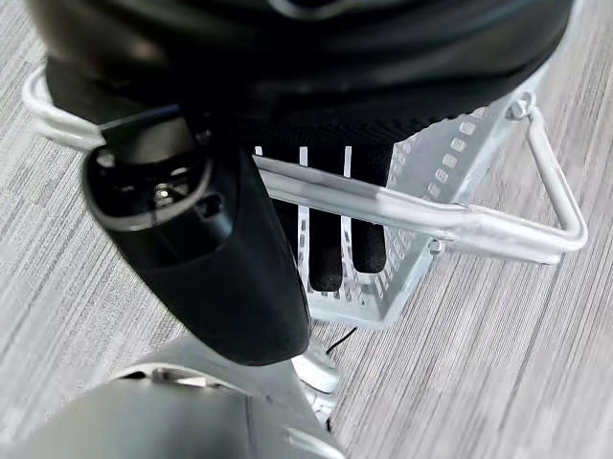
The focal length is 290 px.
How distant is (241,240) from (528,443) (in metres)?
0.801

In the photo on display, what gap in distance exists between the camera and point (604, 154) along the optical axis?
2.188 ft

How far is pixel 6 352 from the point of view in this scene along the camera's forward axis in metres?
0.568

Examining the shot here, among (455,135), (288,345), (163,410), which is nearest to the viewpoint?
(288,345)

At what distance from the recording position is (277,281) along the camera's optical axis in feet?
0.238

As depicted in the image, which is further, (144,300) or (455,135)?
(144,300)

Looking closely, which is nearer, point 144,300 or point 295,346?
point 295,346

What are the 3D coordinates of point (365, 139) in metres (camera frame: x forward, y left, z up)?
(0.072, -0.015, 0.025)

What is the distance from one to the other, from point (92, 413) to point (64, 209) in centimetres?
61.5

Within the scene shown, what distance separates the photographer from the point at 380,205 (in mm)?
102

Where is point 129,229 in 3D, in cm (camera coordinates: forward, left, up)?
(4.9, 3.0, 0.2)

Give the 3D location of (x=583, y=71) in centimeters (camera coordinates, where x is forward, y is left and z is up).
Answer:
(70.3, -69.0, 42.0)

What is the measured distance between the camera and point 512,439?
1.881 ft

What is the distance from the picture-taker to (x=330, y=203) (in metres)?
0.102

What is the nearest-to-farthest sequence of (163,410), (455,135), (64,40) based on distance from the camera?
(64,40), (163,410), (455,135)

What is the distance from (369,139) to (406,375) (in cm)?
64.1

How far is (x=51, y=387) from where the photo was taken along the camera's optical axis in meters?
0.555

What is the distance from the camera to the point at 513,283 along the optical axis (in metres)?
0.634

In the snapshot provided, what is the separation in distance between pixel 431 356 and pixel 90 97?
68.9 cm

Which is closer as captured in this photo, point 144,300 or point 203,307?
point 203,307

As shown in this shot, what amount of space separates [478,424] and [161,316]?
2.193ft

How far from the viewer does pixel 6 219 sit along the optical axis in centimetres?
61.2

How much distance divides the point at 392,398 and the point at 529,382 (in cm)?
28.6
